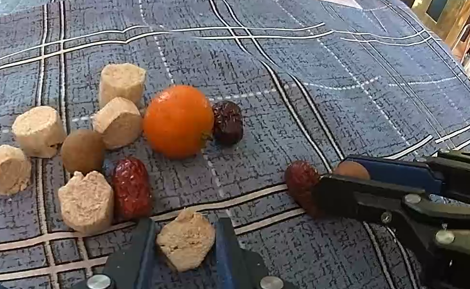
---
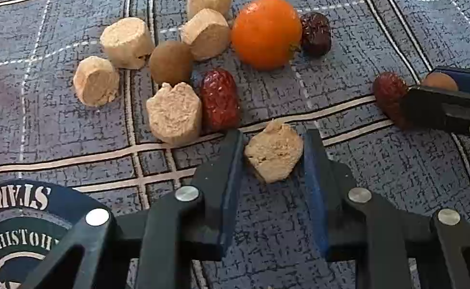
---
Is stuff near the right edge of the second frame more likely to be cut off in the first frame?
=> No.
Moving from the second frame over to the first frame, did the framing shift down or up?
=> Up.
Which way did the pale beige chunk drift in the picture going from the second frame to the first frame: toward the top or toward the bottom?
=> Toward the bottom.
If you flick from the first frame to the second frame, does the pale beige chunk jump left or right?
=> Right.
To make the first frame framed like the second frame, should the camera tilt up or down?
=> Down.
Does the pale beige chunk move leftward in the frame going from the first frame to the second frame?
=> No.
